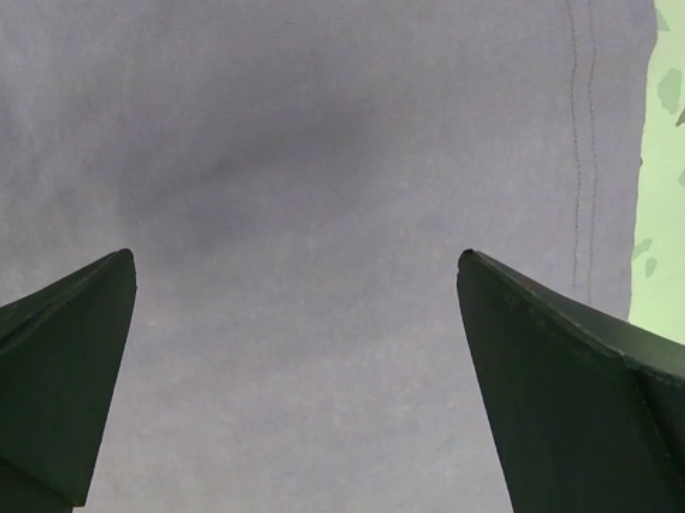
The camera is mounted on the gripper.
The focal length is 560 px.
Query: If the gripper moves 7 cm in the direction it points, is it still short of the fabric at (304, 75), or not?
Result: no
Query: Is the pointing axis of your fingers within 0.9 cm of the fabric at (304, 75)?
Result: no
